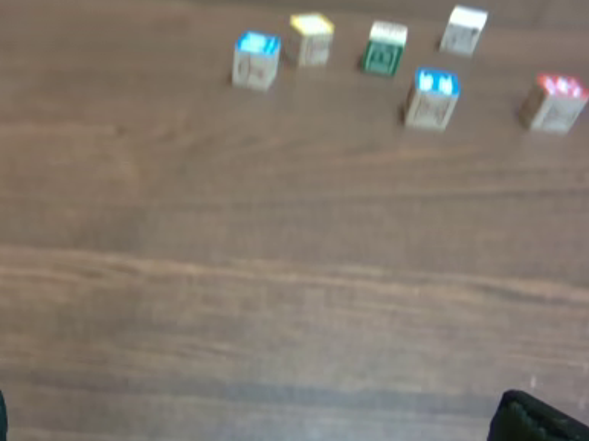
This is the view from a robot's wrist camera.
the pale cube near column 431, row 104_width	3 cm
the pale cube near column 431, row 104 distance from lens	35 cm
